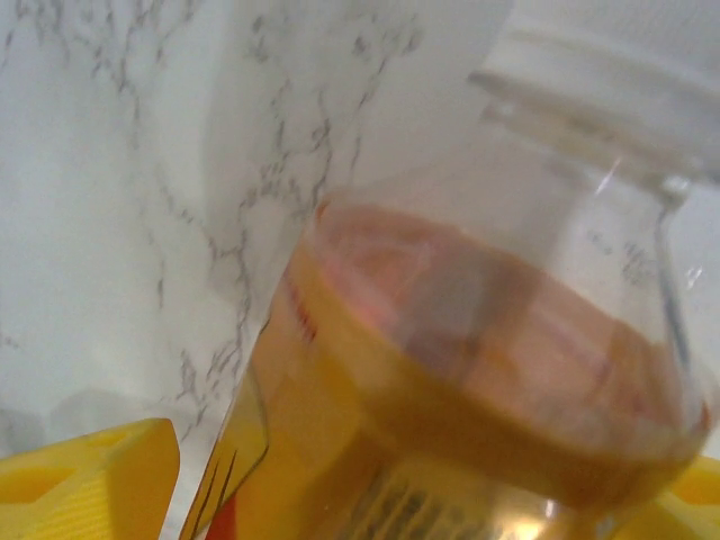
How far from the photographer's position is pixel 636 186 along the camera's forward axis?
80mm

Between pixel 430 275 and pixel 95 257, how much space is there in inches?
3.69

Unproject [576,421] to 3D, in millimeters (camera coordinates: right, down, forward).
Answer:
(40, 27, 81)

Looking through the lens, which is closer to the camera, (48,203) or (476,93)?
(476,93)

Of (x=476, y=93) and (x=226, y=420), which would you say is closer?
(x=476, y=93)

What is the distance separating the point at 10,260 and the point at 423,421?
0.430 ft

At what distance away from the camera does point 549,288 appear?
87mm

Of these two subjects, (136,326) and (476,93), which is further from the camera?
(136,326)

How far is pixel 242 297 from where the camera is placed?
0.112 metres

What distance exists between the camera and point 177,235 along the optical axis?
0.367 feet

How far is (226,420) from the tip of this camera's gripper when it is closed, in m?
0.050

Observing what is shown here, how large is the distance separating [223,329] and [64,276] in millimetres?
53

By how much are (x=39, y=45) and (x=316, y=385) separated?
4.09 inches

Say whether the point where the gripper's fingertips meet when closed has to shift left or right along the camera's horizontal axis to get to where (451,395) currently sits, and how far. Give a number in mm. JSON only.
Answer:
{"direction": "right", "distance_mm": 17}

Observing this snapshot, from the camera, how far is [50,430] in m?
0.155

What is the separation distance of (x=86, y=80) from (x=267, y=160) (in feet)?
0.164

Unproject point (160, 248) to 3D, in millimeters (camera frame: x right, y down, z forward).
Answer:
(-52, -7, 115)

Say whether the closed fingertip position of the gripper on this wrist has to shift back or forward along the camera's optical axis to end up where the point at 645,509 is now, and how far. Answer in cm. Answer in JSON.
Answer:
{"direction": "back", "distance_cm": 3.0}

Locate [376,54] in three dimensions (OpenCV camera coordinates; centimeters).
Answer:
(0.3, -4.2, 8.5)

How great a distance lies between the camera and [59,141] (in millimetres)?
113

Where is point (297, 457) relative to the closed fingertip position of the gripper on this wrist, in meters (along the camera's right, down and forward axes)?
(-0.012, -0.001, -0.010)

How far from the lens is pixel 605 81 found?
0.248ft

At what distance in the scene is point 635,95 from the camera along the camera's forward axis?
2.95 inches

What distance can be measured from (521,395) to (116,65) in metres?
0.113

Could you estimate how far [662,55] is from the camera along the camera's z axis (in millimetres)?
72
